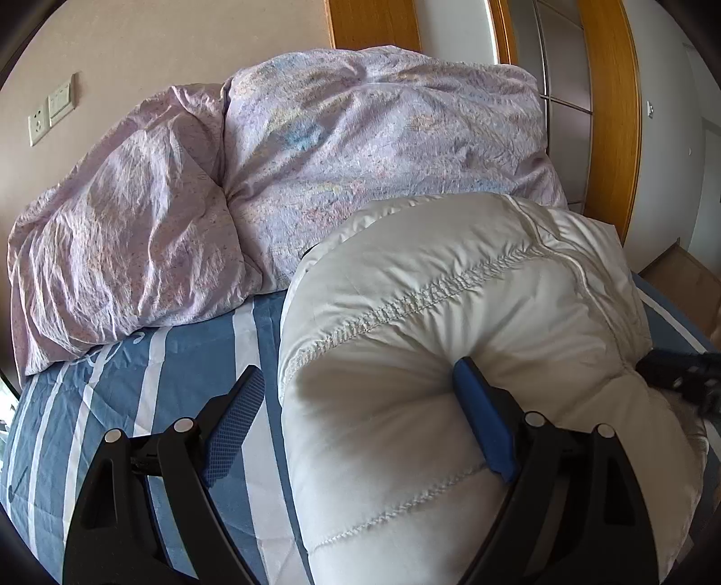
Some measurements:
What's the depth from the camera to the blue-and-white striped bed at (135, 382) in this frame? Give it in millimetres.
240 millimeters
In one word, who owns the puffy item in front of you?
Unknown
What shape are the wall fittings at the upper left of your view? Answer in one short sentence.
They are rectangular.
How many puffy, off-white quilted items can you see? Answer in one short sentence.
There is one puffy, off-white quilted item.
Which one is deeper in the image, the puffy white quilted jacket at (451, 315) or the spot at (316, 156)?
The spot at (316, 156)
